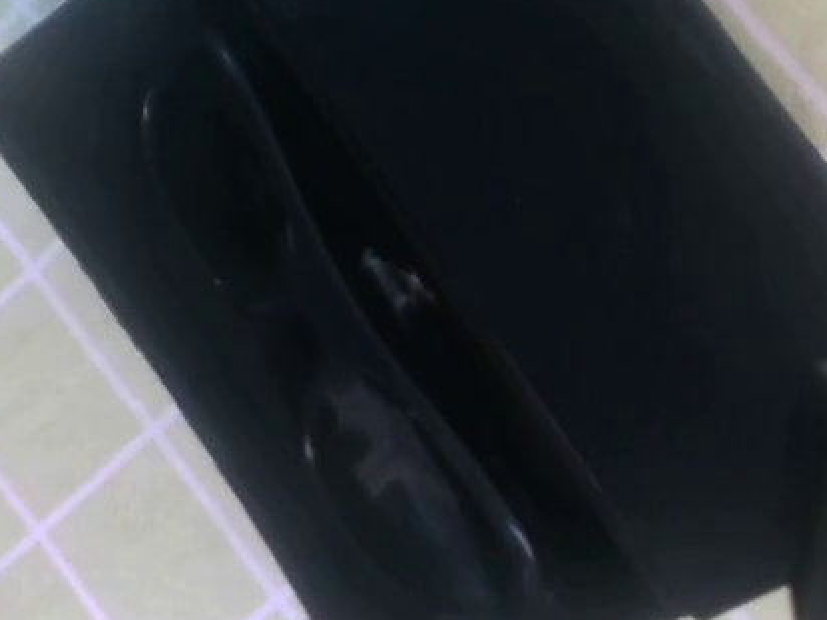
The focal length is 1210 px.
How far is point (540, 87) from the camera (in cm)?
21.6
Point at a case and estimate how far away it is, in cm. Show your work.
Location: (607, 131)
Edges: (189, 420), (715, 23)
Size in the image = √((715 − 189)² + (420 − 23)²) = 659 px
Physical size ≈ 12.4 cm
Depth = focal length × physical size ÷ size in the image = 1210 × 12.4 ÷ 659 = 22.8 cm
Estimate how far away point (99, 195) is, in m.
0.247
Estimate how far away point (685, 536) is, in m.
0.217
